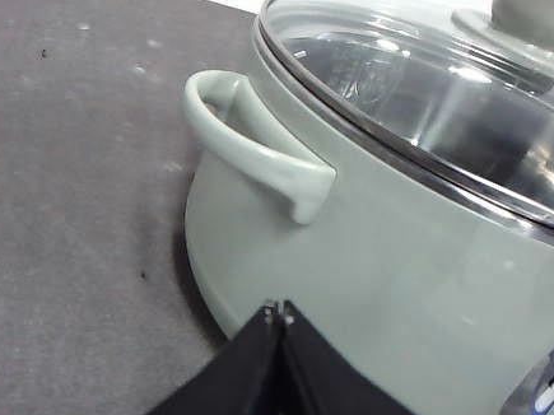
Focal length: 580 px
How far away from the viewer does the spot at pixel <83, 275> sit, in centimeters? About 28.4 cm from the camera.
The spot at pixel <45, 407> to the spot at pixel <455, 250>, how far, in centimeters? approx 16.3 cm
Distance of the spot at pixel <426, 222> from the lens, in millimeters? Close to 186 mm.
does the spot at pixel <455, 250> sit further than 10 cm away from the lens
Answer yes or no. Yes.
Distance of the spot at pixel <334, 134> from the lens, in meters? 0.196 m, roughly.
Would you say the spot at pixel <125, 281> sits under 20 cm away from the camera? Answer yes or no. No.
